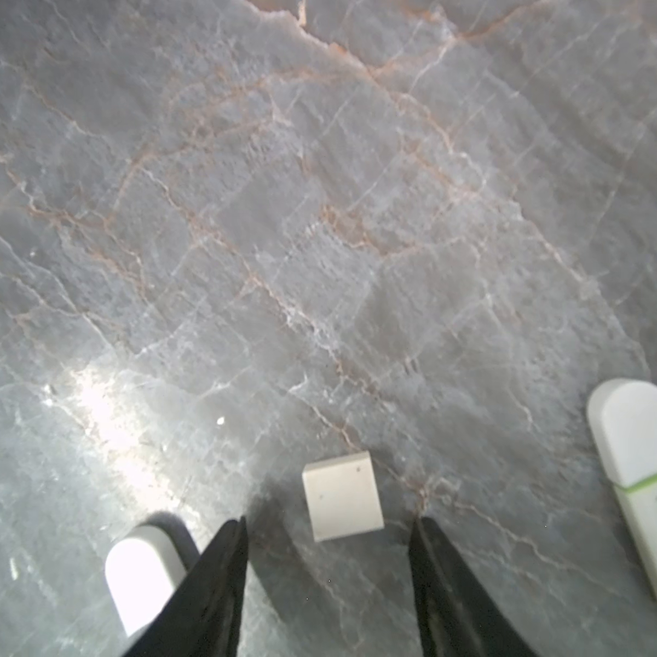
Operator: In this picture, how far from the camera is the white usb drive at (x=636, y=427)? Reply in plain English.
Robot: Relative to the camera, the white usb drive at (x=636, y=427) sits at a depth of 8.7 centimetres.
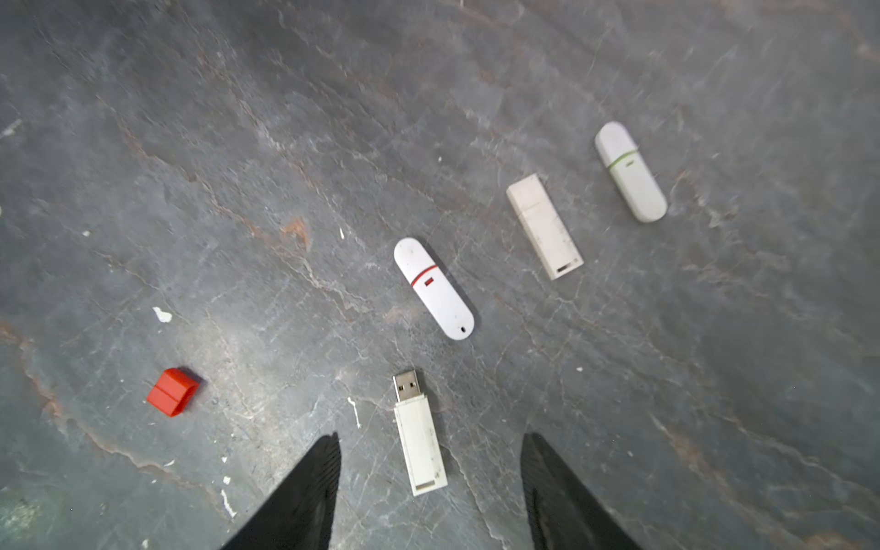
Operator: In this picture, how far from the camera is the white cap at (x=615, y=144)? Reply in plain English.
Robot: Relative to the camera, the white cap at (x=615, y=144) sits at a depth of 18.3 centimetres.
